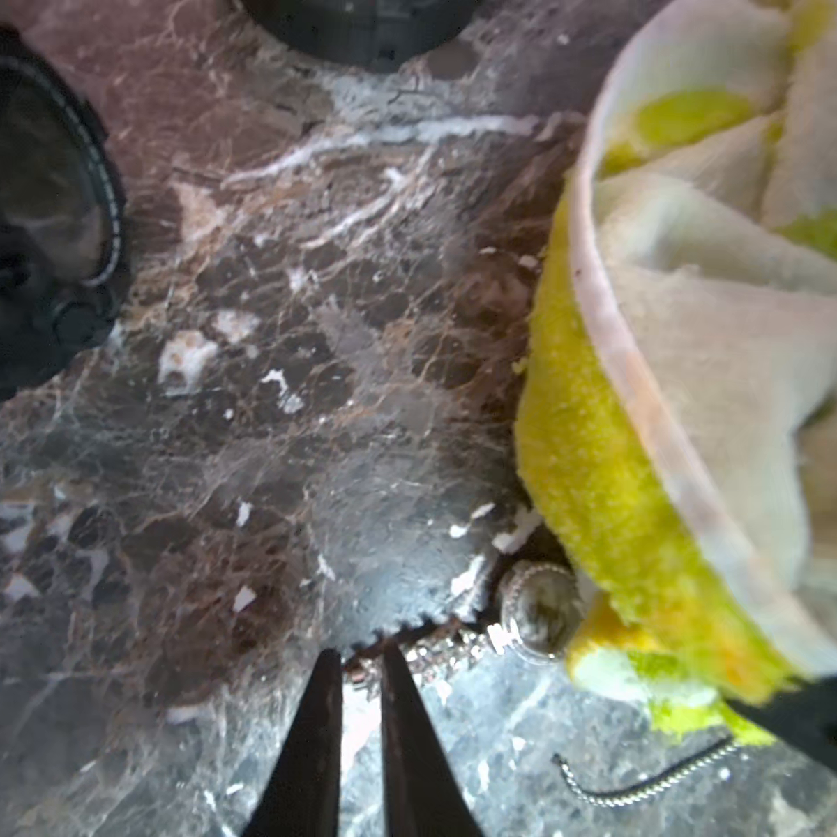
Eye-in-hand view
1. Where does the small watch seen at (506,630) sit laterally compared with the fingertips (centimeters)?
4.2 right
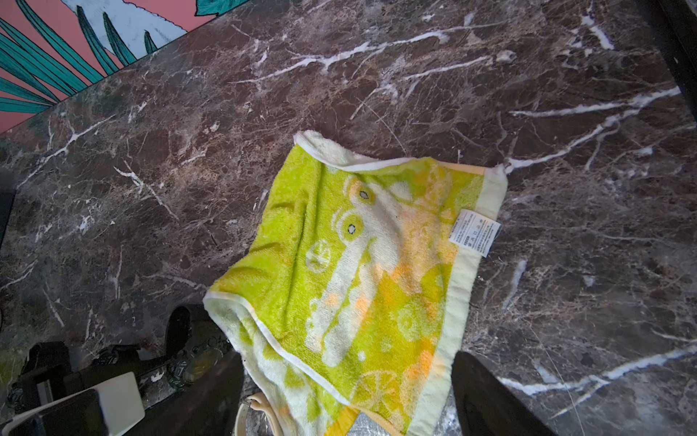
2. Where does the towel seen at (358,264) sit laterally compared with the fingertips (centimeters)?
1.2 right
